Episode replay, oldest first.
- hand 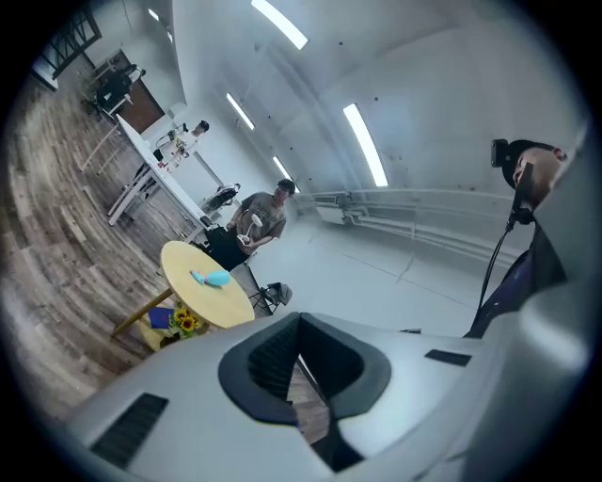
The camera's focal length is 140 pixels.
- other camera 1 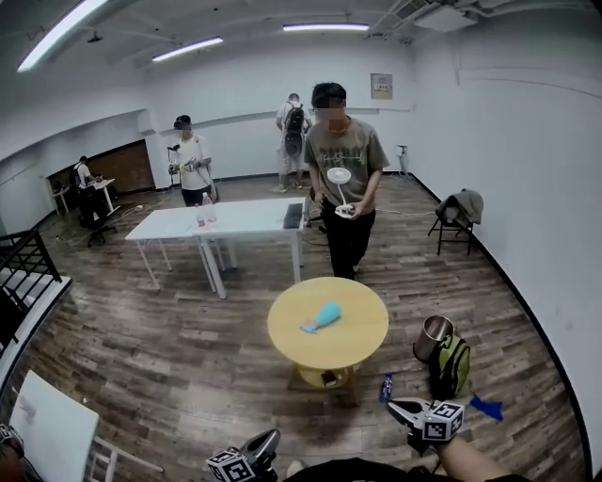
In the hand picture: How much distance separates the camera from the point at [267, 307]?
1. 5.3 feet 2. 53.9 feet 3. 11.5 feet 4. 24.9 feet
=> 3.
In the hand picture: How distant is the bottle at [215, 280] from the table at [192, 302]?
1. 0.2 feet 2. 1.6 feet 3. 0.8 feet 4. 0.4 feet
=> 3.
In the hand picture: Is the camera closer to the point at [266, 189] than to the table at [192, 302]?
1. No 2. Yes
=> 1.
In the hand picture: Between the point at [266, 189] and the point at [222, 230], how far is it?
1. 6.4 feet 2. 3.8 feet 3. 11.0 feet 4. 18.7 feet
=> 3.
